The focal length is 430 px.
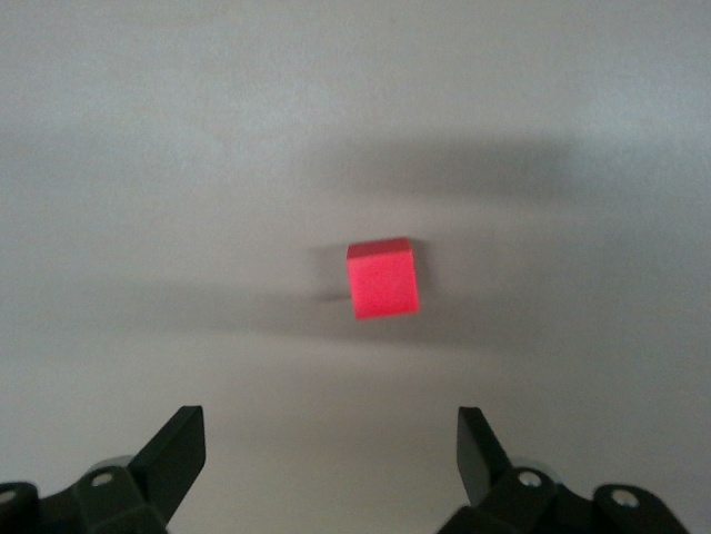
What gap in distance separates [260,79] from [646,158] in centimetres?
21.6

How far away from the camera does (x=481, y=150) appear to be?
23.9 cm

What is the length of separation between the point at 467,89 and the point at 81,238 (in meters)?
0.246

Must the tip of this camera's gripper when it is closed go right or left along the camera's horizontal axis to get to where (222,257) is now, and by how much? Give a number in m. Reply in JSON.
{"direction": "left", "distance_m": 0.073}

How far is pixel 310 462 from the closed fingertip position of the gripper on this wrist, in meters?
0.161

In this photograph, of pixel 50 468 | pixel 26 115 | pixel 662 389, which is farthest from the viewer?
pixel 50 468

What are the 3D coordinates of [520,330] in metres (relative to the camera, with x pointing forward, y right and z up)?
(0.268, 0.101, -0.037)

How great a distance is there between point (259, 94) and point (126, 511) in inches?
8.21

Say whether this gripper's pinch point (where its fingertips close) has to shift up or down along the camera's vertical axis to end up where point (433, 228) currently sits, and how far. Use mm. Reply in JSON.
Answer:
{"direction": "up", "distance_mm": 87}

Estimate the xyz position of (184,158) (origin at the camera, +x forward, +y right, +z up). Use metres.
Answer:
(0.248, -0.101, 0.066)

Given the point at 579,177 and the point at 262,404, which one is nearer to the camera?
the point at 579,177

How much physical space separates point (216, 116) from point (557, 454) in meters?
0.308

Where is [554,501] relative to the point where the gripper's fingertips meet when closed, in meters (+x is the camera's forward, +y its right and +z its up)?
(-0.067, 0.055, 0.010)

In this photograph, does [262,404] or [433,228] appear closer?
[433,228]

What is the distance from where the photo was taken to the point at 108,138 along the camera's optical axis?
0.247m

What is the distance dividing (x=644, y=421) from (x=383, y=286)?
0.206 metres

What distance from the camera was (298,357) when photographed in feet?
0.925

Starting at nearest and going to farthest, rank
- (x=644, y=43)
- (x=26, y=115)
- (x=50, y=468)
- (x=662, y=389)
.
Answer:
1. (x=644, y=43)
2. (x=26, y=115)
3. (x=662, y=389)
4. (x=50, y=468)

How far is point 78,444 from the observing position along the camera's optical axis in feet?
1.025

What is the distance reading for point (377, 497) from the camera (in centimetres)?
31.2

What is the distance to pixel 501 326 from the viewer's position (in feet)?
0.880

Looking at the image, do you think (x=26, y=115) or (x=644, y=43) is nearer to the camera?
(x=644, y=43)

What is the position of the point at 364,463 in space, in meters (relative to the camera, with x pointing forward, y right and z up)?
(0.304, 0.004, -0.135)

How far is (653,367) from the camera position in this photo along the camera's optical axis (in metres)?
0.271

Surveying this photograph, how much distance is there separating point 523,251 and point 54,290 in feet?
0.974

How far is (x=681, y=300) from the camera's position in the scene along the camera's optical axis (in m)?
0.257

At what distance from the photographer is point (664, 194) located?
0.240 m
